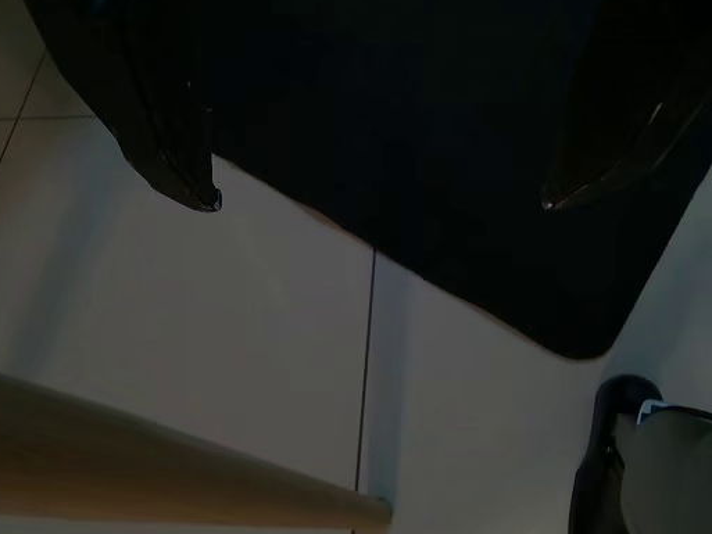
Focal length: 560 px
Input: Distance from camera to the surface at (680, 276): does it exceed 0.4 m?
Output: Yes.
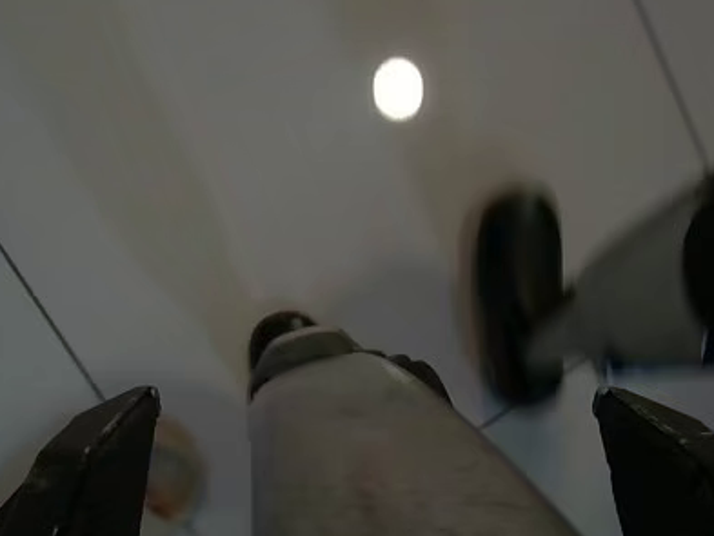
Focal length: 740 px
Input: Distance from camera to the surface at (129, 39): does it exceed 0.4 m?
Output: Yes.
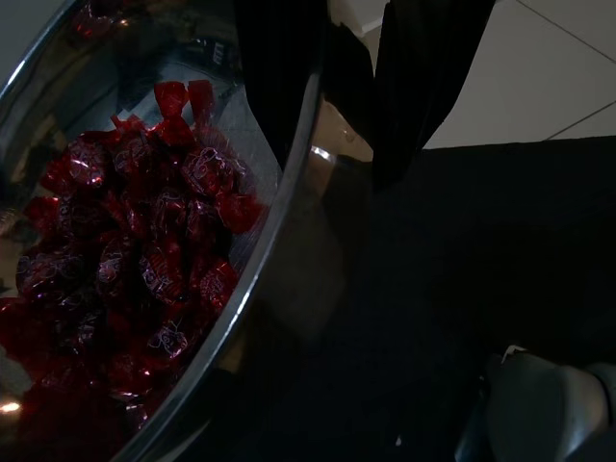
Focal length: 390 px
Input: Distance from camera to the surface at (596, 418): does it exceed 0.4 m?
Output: No.
